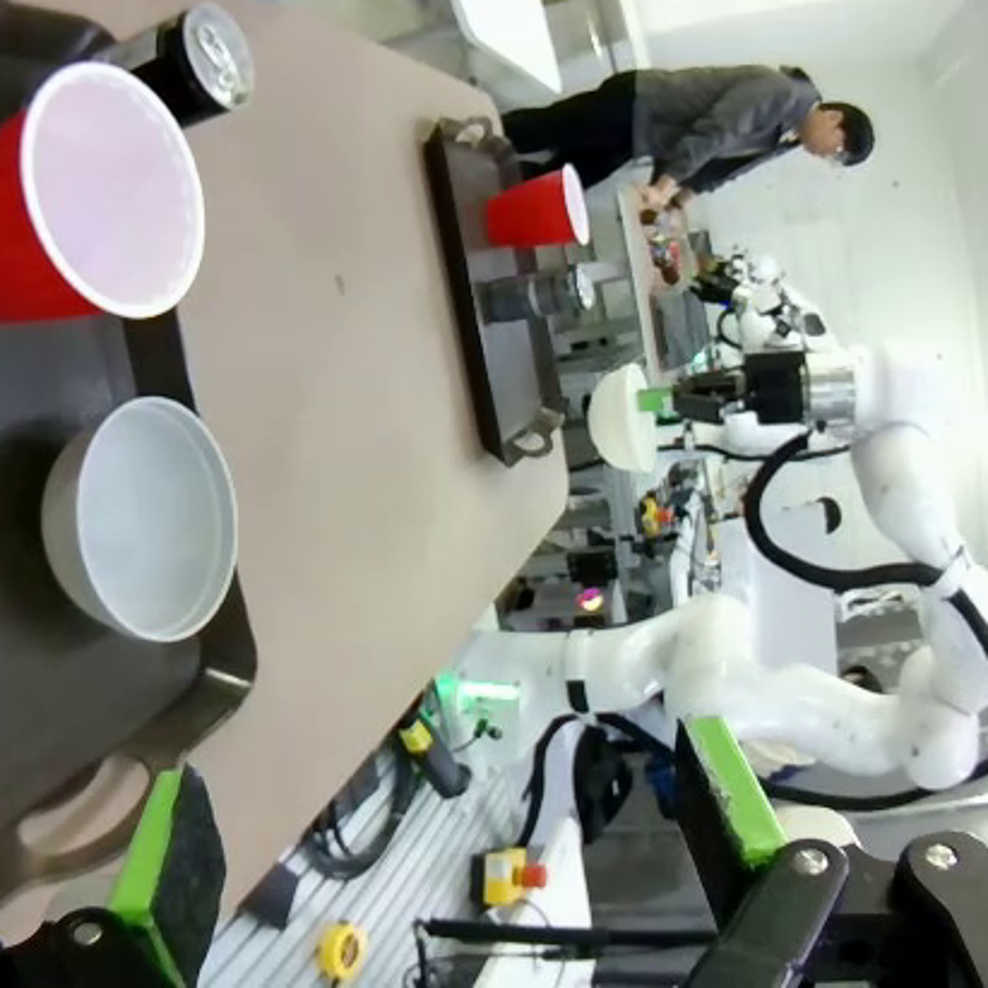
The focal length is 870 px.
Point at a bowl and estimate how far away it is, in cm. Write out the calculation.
Location: (140, 525)
Endpoints: (139, 400), (139, 638)
Apparent span = 638 − 400 = 238 px
Real span ≈ 11.1 cm
Distance from the camera = focal length × real span ÷ apparent span = 870 × 11.1 ÷ 238 = 40.6 cm
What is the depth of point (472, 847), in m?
1.135
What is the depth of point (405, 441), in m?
0.775
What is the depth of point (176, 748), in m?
0.424
